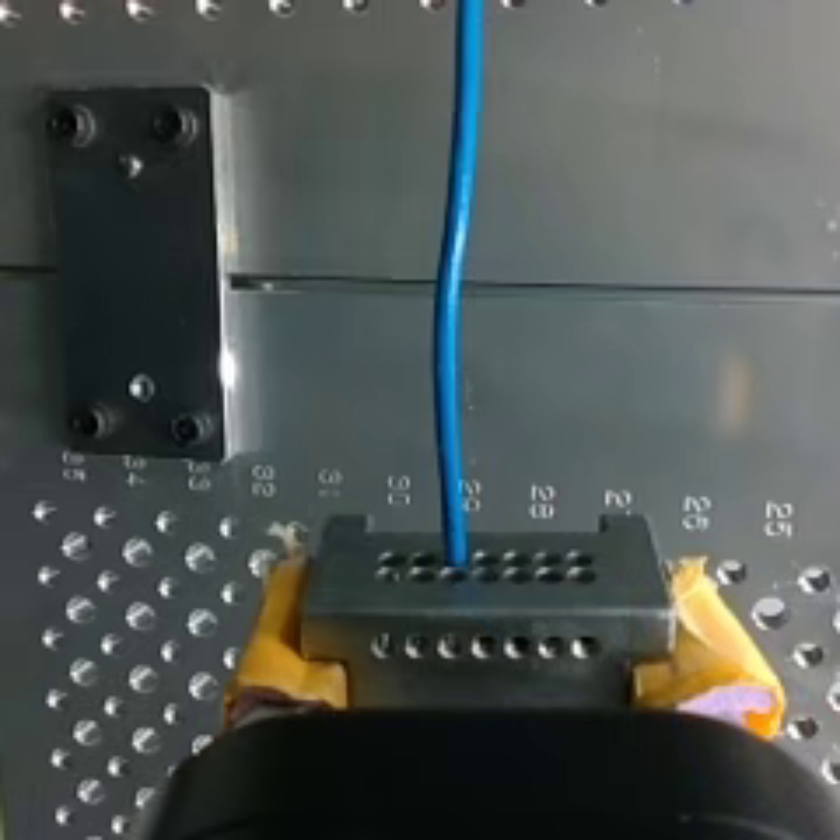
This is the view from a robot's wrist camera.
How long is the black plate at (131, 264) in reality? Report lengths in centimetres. 9.8
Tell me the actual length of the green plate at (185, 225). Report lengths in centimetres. not in frame
